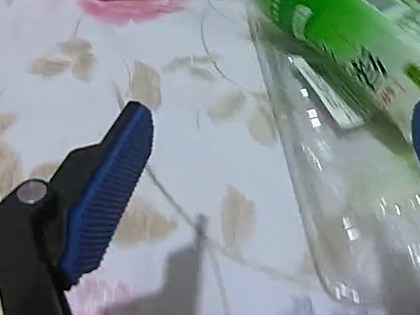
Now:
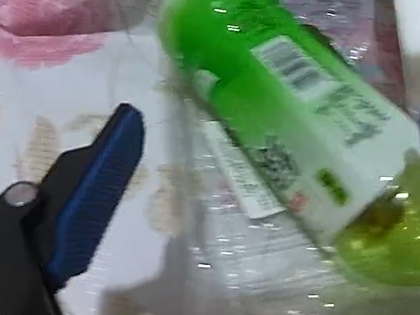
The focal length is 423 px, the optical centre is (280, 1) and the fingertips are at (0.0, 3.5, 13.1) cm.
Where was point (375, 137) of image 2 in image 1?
out of view
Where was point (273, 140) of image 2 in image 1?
[366, 49]
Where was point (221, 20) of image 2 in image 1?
out of view
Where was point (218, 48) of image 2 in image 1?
out of view
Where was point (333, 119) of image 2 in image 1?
[412, 29]
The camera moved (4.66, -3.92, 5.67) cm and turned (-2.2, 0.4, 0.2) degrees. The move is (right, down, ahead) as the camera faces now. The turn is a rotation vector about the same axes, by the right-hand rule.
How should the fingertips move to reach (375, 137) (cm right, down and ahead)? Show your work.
Match in image 1: out of view, so can't triangulate
Depth by eye ≈ 14.8 cm
Right of the camera ≈ 3.5 cm
Down from the camera ≈ 5.0 cm
Offset = (right, down, depth) - fingertips = (3.5, 5.0, 14.8) - (0.0, 3.5, 13.1) = (3.5, 1.5, 1.7) cm
Would the fingertips close on that exact spot? no
